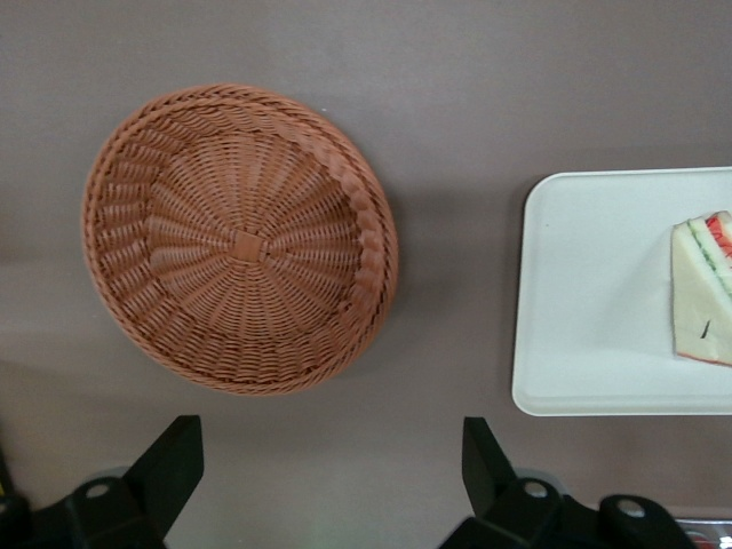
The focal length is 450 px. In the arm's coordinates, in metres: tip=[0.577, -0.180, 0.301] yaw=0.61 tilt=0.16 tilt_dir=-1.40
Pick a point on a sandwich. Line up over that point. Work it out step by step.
Sandwich: at (701, 291)
Going straight down, the gripper lands at: (372, 253)
Offset right in the picture ≈ 0.303 m
Offset up in the picture ≈ -0.037 m
Picture right, in the arm's axes = (cos(yaw), sin(yaw)) = (cos(0.61), sin(0.61)) = (0.820, 0.573)
Picture up, in the arm's axes = (-sin(yaw), cos(yaw)) = (-0.573, 0.820)
Move = offset right × picture right + offset up × picture up = 0.303 × (0.820, 0.573) + (-0.037) × (-0.573, 0.820) = (0.270, 0.143) m
Target = tip + move = (0.577, -0.180) + (0.270, 0.143) = (0.847, -0.037) m
Distance to move = √(0.270² + 0.143²) = 0.306 m
Lined up to begin with (within 0.02 m)? 0.306 ≥ 0.02, so no
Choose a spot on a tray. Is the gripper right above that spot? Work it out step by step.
Tray: at (582, 343)
Going straight down, the gripper lands at: (372, 253)
Offset right in the picture ≈ 0.221 m
Offset up in the picture ≈ -0.110 m
Picture right, in the arm's axes = (cos(yaw), sin(yaw)) = (cos(0.61), sin(0.61)) = (0.820, 0.573)
Picture up, in the arm's axes = (-sin(yaw), cos(yaw)) = (-0.573, 0.820)
Move = offset right × picture right + offset up × picture up = 0.221 × (0.820, 0.573) + (-0.110) × (-0.573, 0.820) = (0.244, 0.036) m
Target = tip + move = (0.577, -0.180) + (0.244, 0.036) = (0.821, -0.144) m
Distance to move = √(0.244² + 0.036²) = 0.247 m
Lined up (within 0.02 m)? 0.247 ≥ 0.02, so no
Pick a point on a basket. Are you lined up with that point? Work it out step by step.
Basket: at (240, 233)
Going straight down, the gripper lands at: (372, 253)
Offset right in the picture ≈ -0.133 m
Offset up in the picture ≈ 0.011 m
Picture right, in the arm's axes = (cos(yaw), sin(yaw)) = (cos(0.61), sin(0.61)) = (0.820, 0.573)
Picture up, in the arm's axes = (-sin(yaw), cos(yaw)) = (-0.573, 0.820)
Move = offset right × picture right + offset up × picture up = -0.133 × (0.820, 0.573) + 0.011 × (-0.573, 0.820) = (-0.115, -0.067) m
Target = tip + move = (0.577, -0.180) + (-0.115, -0.067) = (0.462, -0.247) m
Distance to move = √((-0.115)² + (-0.067)²) = 0.133 m
Lined up (within 0.02 m)? 0.133 ≥ 0.02, so no
